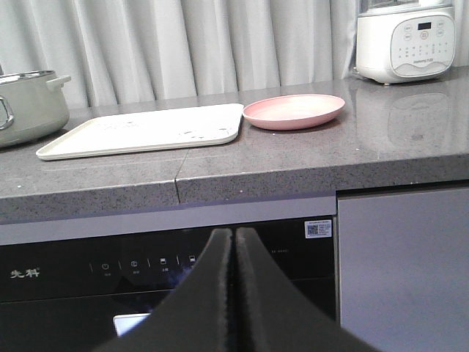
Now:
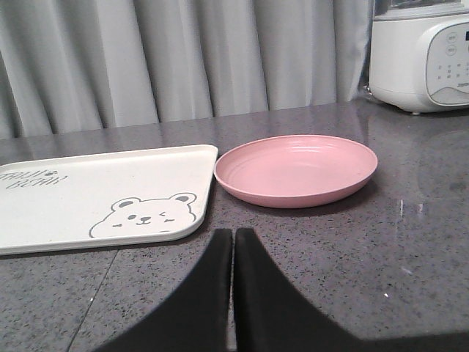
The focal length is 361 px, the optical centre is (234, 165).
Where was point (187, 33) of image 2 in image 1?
[220, 27]
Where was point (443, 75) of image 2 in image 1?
[403, 55]
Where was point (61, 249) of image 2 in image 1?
[156, 150]
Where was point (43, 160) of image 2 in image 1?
[123, 116]
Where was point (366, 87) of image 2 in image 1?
[355, 68]
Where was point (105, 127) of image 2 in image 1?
[156, 99]
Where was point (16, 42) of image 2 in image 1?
[94, 35]
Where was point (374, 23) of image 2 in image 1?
[358, 18]
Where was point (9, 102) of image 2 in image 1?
[86, 80]
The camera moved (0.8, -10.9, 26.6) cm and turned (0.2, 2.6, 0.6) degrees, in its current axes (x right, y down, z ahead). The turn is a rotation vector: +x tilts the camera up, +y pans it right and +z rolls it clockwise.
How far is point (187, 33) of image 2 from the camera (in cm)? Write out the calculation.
Match in image 1: (220, 27)
Lens distortion: small
Corrected for the turn = (220, 27) rotated by (-0.2, -2.6, -0.6) degrees = (202, 28)
Shift in x = 202 - 187 = 15 px
Pixels from centre = 202 - 234 = -32 px
Depth = (focal length * move right - pixels from centre * move ahead) / shift = (361 * 0.8 - (-32) * 26.6) / 15 = (288.8 - (-851.2)) / 15 = 1140 / 15 = 76.0 cm
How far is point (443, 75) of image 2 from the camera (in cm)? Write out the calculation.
Match in image 1: (403, 55)
Lens distortion: small
Corrected for the turn = (403, 55) rotated by (-0.2, -2.6, -0.6) degrees = (382, 57)
Shift in x = 382 - 443 = -61 px
Pixels from centre = 382 - 234 = 148 px
Depth = (focal length * move right - pixels from centre * move ahead) / shift = (361 * 0.8 - 148 * 26.6) / (-61) = (288.8 - 3936.8) / (-61) = -3648 / (-61) = 59.8 cm
